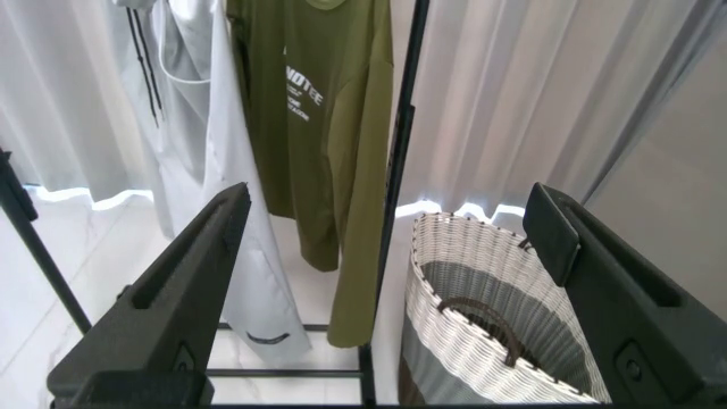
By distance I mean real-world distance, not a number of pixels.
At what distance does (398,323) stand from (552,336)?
1.456 ft

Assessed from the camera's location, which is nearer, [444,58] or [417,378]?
[417,378]

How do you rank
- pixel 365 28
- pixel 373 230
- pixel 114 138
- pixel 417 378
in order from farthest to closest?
pixel 114 138 > pixel 417 378 > pixel 373 230 > pixel 365 28

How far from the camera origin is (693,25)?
4.031 ft

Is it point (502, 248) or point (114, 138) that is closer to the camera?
point (502, 248)

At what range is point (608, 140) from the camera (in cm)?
151.6

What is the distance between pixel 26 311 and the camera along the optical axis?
3.391 feet

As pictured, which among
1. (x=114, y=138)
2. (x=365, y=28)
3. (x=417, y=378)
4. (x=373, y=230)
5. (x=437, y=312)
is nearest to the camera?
(x=365, y=28)

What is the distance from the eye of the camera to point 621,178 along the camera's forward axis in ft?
4.244

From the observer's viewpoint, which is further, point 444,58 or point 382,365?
point 444,58

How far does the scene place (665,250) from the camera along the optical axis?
111.6 centimetres

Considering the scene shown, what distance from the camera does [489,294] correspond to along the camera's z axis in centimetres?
97.7

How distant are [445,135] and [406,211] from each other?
383 millimetres

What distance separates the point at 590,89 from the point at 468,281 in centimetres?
95.7

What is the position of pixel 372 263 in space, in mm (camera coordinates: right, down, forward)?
(18, 93, 584)

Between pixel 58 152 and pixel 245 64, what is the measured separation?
122.4cm

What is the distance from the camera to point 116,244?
1276mm

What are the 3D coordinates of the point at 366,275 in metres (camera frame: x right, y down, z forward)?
(0.009, 0.116, 0.598)

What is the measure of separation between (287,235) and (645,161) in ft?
4.241

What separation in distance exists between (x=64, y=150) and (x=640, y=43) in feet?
7.167

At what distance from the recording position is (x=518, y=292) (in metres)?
0.921

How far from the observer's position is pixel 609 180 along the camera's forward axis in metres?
1.342

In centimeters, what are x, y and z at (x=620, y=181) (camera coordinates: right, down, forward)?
(93.8, -8.5, 129.8)
